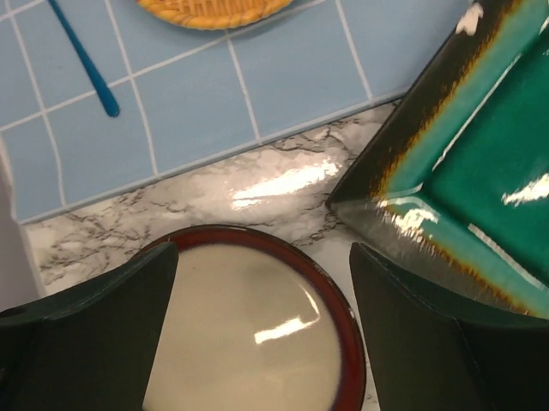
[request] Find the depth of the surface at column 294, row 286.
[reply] ~24.2 cm
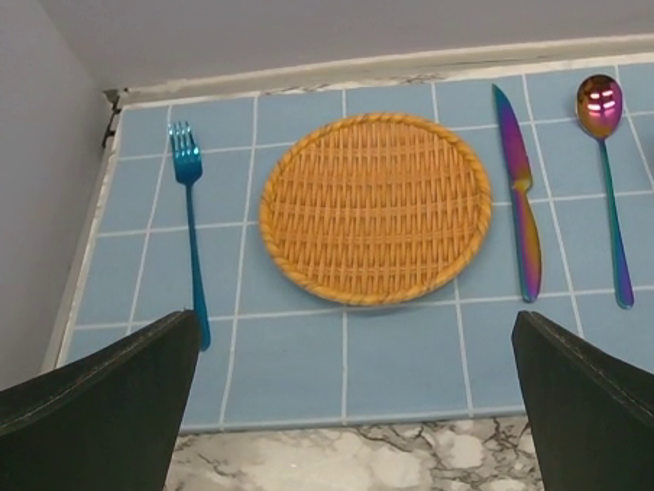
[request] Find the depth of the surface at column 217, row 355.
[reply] ~41.4 cm
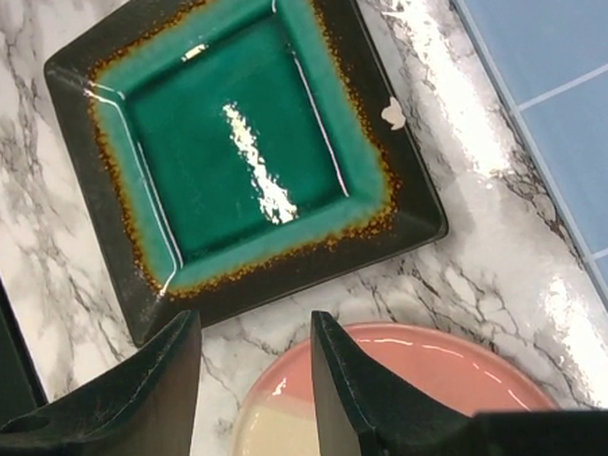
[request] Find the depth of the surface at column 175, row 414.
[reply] ~10.9 cm
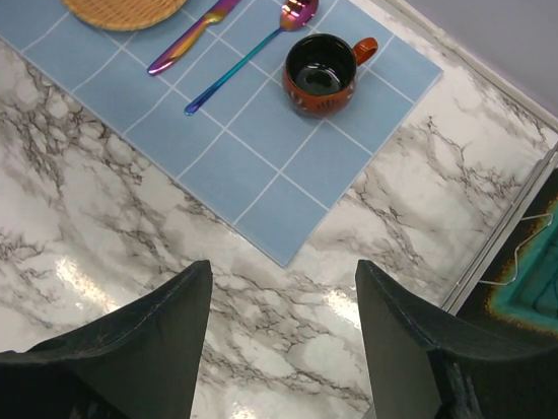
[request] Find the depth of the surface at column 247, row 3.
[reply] ~49.5 cm
